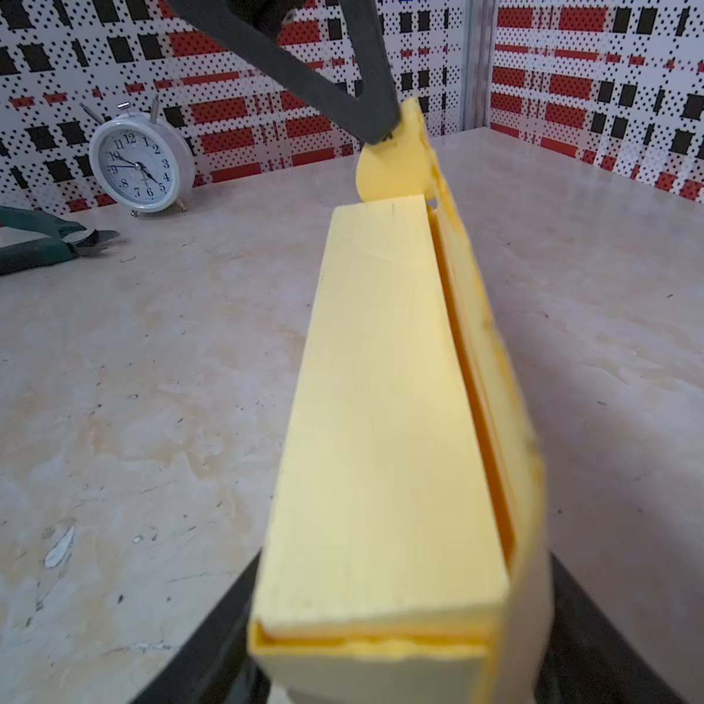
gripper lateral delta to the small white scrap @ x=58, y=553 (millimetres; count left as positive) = 143
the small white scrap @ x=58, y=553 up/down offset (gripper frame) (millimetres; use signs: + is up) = -64
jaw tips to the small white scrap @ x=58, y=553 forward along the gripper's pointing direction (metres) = 0.053
